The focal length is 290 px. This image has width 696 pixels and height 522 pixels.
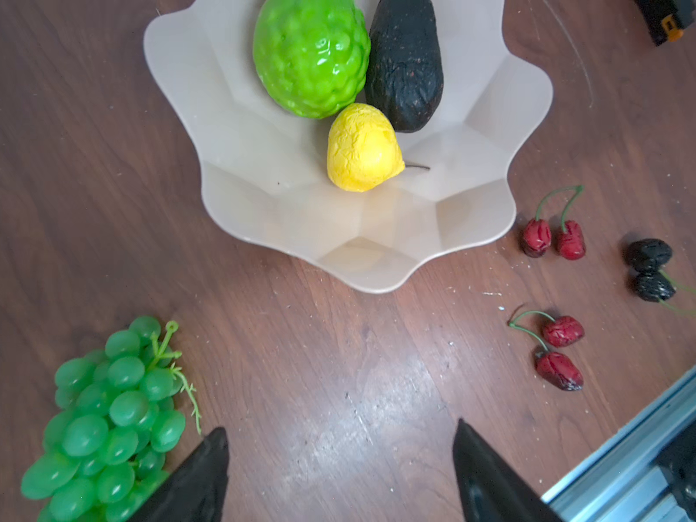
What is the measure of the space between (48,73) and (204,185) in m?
0.169

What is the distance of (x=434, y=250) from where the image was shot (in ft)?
0.648

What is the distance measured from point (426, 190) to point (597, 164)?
0.216 metres

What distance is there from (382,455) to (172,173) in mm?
268

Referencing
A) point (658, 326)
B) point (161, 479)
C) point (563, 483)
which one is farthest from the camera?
point (658, 326)

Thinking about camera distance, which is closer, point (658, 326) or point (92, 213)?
point (92, 213)

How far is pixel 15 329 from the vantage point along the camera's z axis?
196 mm

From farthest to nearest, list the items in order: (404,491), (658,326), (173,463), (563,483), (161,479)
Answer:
1. (658,326)
2. (563,483)
3. (404,491)
4. (173,463)
5. (161,479)

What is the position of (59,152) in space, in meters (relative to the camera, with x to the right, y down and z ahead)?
(-0.209, -0.073, 0.210)

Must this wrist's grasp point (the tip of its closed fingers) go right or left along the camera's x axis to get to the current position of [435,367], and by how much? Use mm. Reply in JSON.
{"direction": "right", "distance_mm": 78}

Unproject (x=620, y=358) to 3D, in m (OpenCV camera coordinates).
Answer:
(0.270, 0.090, 0.291)

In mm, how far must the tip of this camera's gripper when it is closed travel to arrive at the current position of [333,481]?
177

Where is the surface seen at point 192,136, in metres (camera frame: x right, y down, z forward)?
(-0.093, -0.069, 0.176)

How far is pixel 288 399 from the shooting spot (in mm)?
227

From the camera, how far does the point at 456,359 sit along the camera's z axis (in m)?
0.258

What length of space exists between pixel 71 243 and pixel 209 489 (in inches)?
8.61

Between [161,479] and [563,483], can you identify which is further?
[563,483]

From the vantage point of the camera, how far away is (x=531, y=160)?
0.943 feet

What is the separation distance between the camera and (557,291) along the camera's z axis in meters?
0.283

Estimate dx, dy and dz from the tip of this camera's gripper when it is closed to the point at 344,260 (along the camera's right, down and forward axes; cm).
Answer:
(0.0, -5.3, 9.5)

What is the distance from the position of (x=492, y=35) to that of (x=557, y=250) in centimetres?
18.1

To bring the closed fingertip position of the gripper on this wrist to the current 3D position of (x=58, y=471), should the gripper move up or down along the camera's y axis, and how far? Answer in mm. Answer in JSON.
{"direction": "down", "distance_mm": 49}

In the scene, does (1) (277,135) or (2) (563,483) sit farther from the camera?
(2) (563,483)

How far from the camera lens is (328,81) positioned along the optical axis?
0.187 metres

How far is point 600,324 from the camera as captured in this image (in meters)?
0.290

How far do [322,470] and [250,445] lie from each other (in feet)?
0.197

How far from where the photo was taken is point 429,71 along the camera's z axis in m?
0.206
